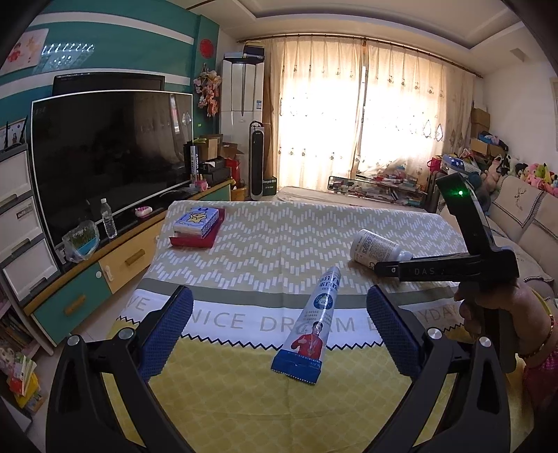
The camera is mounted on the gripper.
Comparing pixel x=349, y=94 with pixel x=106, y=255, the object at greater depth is pixel x=349, y=94.
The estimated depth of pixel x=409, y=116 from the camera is 2096 mm.
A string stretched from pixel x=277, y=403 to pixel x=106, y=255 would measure 1225 mm.
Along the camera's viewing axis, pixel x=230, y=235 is 356 mm out.
